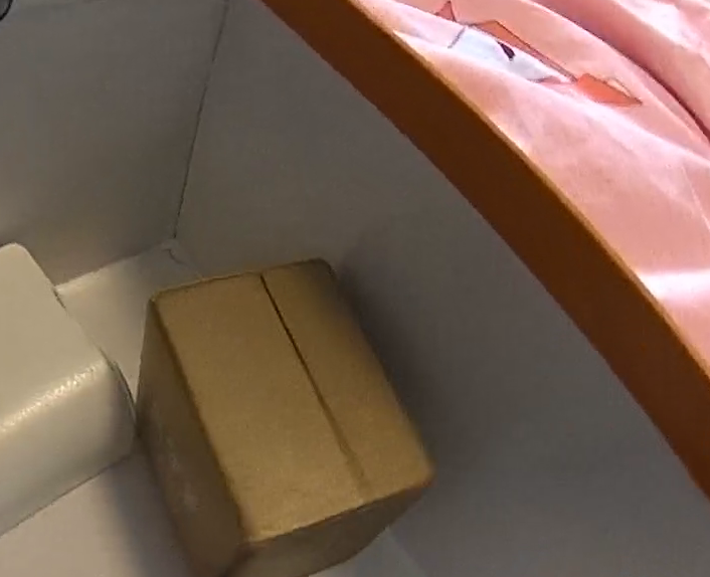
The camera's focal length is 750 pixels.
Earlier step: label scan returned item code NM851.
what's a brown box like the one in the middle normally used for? It's normally used for packing and holding items.
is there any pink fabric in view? Yes, there's pink fabric at the upper right.
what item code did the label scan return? Item code NM851
camera to the orange-rimmed white box located at (528,368) distance pls
(Unit: centimetres) A rough figure will do. Number only. 14
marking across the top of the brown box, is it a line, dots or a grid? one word Line
Which of the spot at (128,157) and the gold box located at (283,401) is the camera farther from? spot at (128,157)
